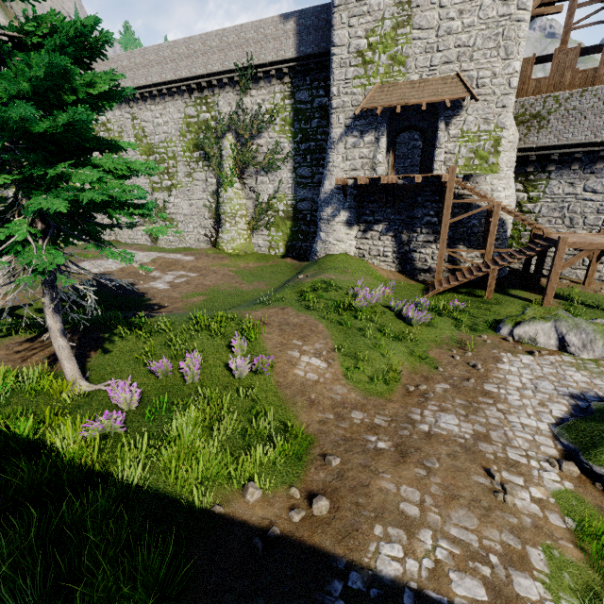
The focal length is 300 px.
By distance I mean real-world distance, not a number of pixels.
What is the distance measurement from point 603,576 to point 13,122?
11.1 meters

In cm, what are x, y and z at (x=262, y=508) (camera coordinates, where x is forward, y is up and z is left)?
(475, -324, 62)

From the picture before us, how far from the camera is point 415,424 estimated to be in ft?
23.4

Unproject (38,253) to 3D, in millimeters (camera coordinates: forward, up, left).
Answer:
(5684, 915, 4964)

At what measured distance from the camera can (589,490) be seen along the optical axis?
18.7 ft

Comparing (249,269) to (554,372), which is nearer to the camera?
(554,372)

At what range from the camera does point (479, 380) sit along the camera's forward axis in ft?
30.1

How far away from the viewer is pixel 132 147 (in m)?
8.25

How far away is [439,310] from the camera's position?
14.0m

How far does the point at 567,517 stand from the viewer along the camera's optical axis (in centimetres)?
516

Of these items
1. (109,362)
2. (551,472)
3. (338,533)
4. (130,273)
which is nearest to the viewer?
(338,533)

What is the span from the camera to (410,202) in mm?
18984

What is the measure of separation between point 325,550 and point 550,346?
11150 millimetres

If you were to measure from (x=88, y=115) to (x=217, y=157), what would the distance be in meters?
22.0

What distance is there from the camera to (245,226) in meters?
26.2

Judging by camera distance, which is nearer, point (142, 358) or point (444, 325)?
point (142, 358)

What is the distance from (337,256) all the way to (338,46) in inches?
472

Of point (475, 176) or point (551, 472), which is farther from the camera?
point (475, 176)

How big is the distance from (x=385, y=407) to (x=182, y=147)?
91.0 feet

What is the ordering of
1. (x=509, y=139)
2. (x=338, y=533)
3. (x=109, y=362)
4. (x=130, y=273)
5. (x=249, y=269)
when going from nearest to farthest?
(x=338, y=533)
(x=109, y=362)
(x=509, y=139)
(x=130, y=273)
(x=249, y=269)

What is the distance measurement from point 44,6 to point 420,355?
386ft

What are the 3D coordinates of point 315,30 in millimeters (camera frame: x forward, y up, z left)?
(19766, 17758, -896)

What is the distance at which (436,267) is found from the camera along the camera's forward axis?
17359 millimetres
